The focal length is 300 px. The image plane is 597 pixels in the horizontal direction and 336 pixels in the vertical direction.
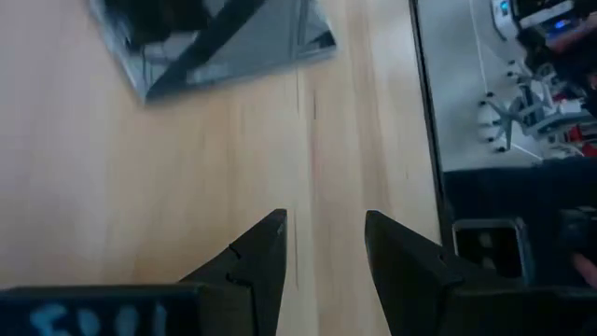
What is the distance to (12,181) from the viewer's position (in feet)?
0.327

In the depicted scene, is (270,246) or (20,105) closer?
(270,246)

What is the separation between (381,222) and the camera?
0.094m

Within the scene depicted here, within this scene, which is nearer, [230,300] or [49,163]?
[230,300]

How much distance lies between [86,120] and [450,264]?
5.20 inches

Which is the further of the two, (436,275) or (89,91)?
(89,91)

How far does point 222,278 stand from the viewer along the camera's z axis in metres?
0.060

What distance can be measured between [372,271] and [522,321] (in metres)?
0.059

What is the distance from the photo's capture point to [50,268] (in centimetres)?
10.1

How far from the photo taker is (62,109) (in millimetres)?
111

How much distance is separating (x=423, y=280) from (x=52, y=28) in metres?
0.153

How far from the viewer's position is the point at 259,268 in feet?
0.215

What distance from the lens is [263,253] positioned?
0.072 meters

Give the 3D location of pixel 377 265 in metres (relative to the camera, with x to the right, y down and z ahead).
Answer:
(0.024, 0.029, 0.094)

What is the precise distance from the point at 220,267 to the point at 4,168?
9.0 centimetres

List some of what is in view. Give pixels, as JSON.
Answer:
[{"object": "dark case", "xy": [219, 37]}]

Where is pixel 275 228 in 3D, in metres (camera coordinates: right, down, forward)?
(-0.007, 0.017, 0.088)

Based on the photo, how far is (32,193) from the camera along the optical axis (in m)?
0.102
